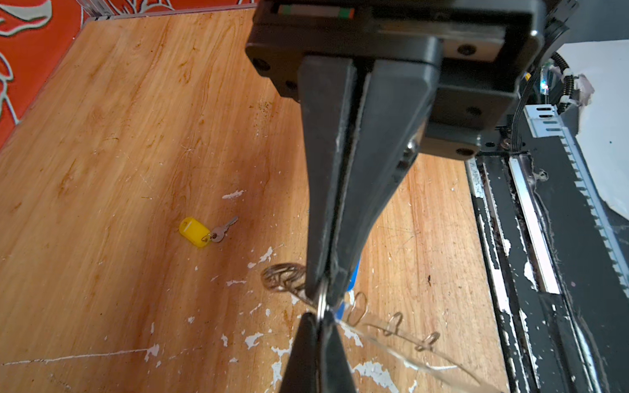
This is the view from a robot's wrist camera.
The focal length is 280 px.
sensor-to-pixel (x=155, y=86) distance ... 18.6 in
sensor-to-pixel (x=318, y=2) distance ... 3.9 in
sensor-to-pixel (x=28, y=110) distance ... 19.5 in
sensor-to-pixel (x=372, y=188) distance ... 3.6 in
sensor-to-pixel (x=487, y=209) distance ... 12.7 in
